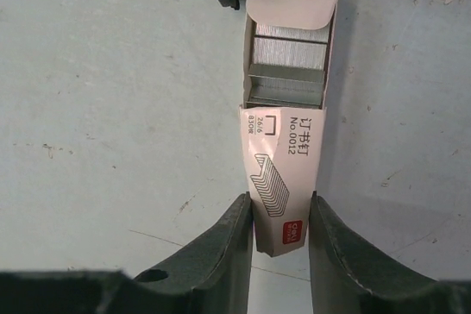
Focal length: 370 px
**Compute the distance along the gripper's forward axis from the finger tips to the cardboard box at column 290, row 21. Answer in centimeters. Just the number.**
3.2

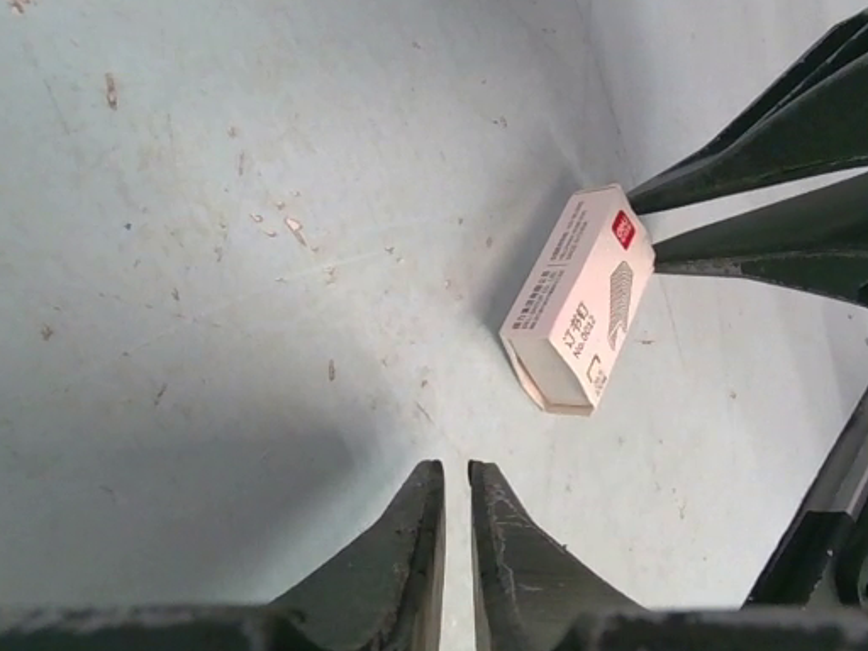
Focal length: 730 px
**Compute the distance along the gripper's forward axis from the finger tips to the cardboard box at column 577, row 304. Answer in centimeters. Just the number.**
4.8

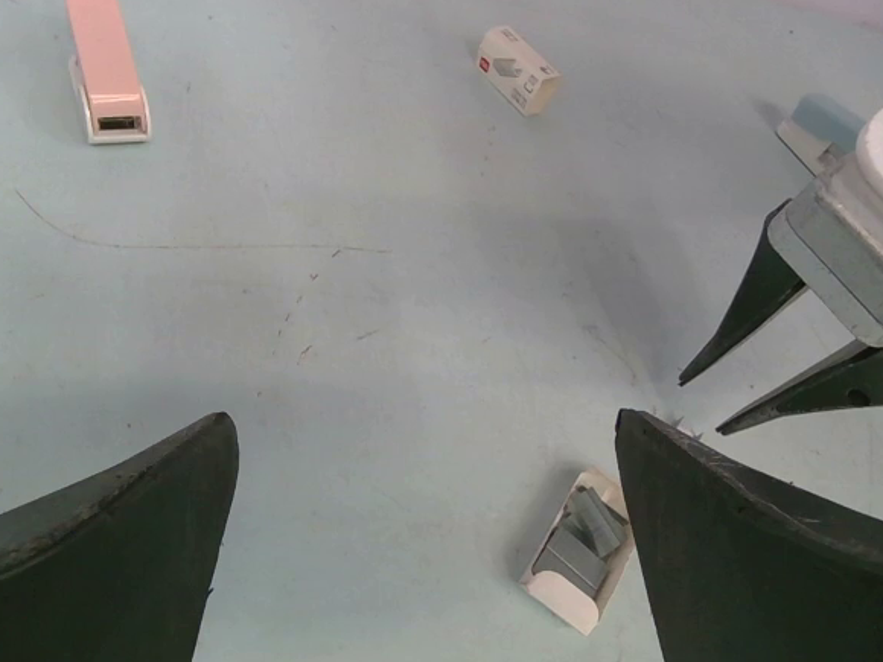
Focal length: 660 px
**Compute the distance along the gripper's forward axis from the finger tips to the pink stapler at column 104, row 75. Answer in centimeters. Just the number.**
19.6

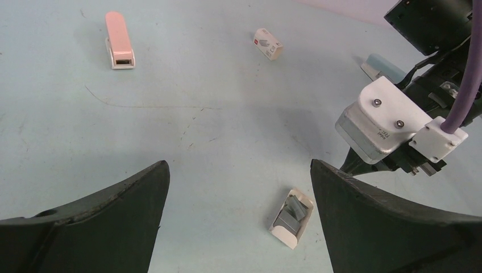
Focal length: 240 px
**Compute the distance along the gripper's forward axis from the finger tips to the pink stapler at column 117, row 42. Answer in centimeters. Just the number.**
19.7

